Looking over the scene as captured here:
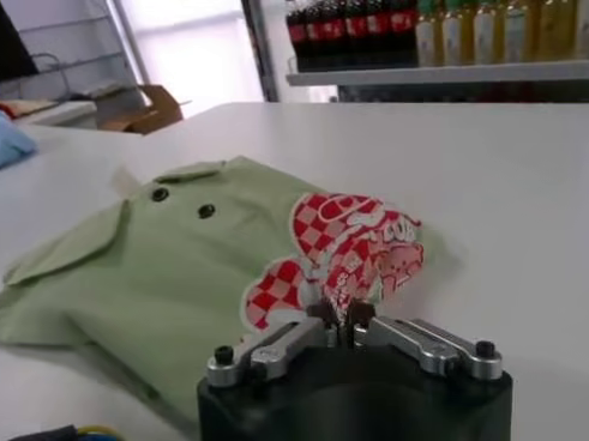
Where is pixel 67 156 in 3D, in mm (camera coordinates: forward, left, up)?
(720, 387, 110)

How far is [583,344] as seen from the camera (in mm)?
182

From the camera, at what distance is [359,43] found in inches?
44.56

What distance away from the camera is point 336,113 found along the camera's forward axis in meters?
0.592

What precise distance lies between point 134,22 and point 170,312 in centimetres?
302.4

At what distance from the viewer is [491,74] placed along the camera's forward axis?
92.3cm

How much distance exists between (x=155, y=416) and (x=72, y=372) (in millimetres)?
79

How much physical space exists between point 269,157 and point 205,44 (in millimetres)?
2261

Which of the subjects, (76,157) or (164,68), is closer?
(76,157)

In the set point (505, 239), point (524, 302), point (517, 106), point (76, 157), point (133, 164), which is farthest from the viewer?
point (76, 157)

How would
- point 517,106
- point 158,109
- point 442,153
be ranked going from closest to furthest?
1. point 442,153
2. point 517,106
3. point 158,109

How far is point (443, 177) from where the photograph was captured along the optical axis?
0.354 metres

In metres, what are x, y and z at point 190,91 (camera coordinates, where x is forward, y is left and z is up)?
(2.782, 0.701, 0.875)

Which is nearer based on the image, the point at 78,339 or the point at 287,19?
the point at 78,339

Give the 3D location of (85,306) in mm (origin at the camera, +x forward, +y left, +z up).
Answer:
(280, 140, -58)

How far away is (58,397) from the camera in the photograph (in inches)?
9.67

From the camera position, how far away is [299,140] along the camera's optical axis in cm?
52.6

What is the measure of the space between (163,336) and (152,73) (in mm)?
3056

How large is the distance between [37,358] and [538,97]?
121.3 cm

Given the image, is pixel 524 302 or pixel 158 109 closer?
pixel 524 302

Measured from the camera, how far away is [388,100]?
1.364 m

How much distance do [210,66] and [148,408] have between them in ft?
8.459

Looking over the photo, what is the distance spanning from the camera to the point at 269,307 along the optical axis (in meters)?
0.259
